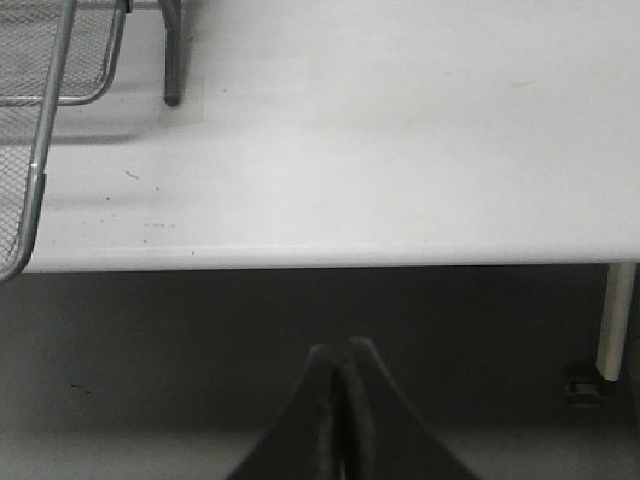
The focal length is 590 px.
Q1. Which sits in front relative to the camera, point [111, 448] or point [379, 420]?
A1. I'd say point [379, 420].

Q2. Which sits in front relative to the camera, point [85, 404] or point [470, 157]?
A2. I'd say point [470, 157].

Q3. Which sits in front relative to the camera, point [469, 355] or point [516, 122]?
A3. I'd say point [516, 122].

Q4. Between point [85, 404] and point [379, 420], how far is it?
A4. Around 111.7 centimeters, point to point.

Q5. More than 60 centimeters between the camera and point [174, 316]? Yes or no?
A5. Yes.

Q6. Estimate how far point [469, 355] lies from point [111, 448] in the physical scene.
A6. I get 64.6 centimeters.

